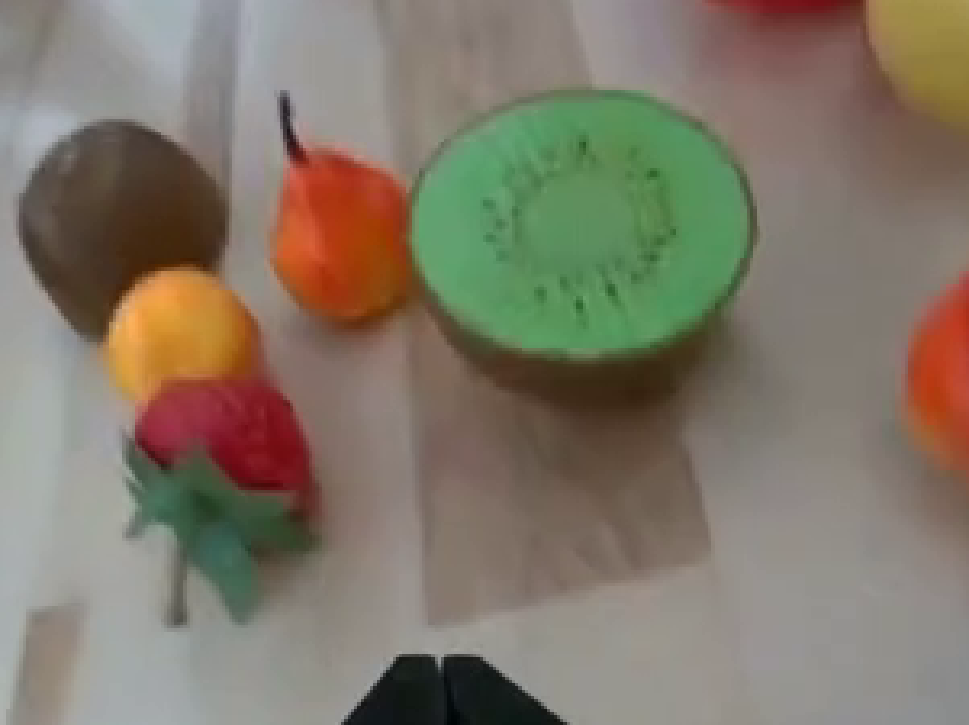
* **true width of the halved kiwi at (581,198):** 0.049 m
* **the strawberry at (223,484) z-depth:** 0.174 m
